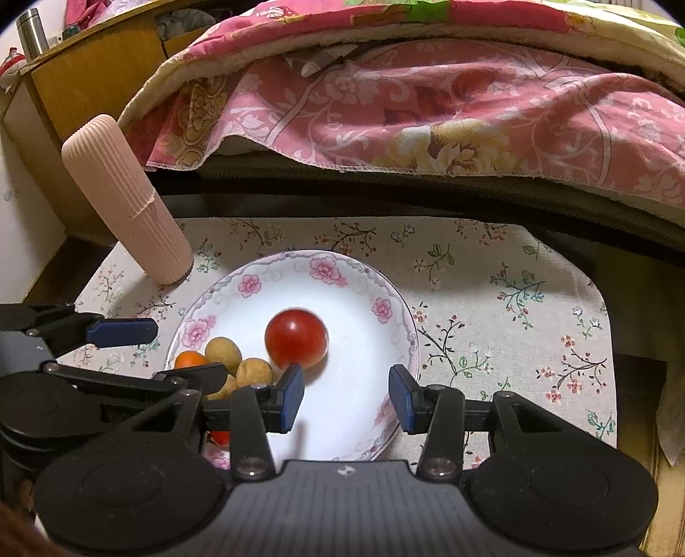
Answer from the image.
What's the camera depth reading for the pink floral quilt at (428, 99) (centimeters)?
17.8
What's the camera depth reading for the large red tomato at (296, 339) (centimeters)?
19.2
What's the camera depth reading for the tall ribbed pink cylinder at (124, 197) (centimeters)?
21.4
